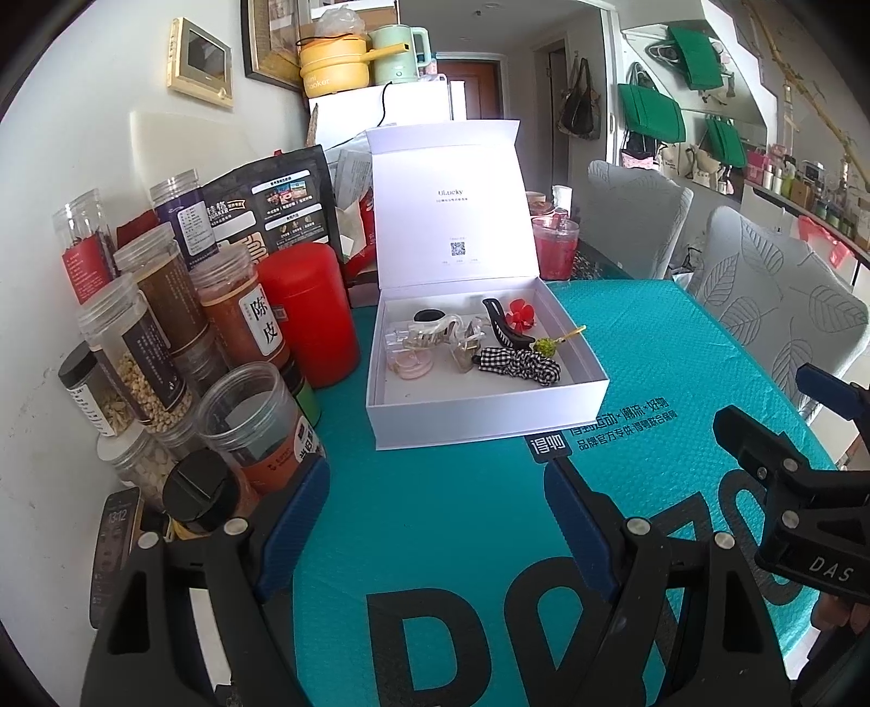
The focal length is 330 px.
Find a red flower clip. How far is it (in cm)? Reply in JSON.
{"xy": [520, 315], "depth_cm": 41.3}
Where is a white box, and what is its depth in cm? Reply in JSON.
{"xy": [489, 419], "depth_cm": 28.9}
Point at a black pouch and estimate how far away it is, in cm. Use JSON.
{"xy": [271, 212], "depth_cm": 35.9}
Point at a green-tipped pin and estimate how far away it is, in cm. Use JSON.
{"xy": [548, 344], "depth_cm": 36.3}
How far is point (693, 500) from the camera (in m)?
0.219
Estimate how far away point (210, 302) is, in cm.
22.6
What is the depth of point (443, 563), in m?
0.219
